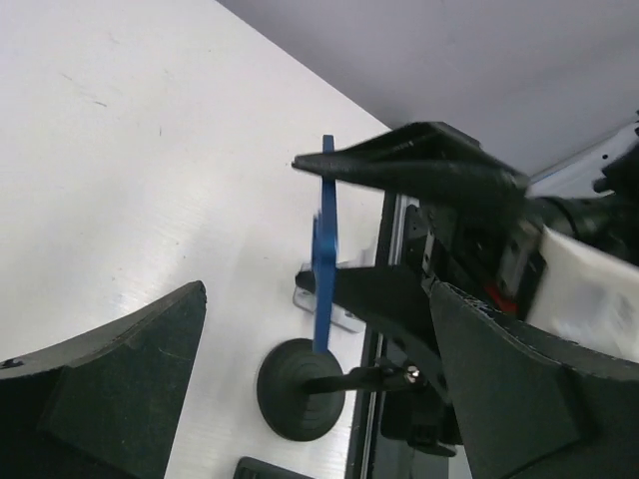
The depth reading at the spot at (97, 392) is 79 millimeters.
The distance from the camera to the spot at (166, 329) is 113 millimeters.
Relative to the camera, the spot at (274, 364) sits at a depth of 434 millimeters.
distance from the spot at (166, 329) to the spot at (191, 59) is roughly 530 millimeters
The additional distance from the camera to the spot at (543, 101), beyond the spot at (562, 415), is 643 millimeters.
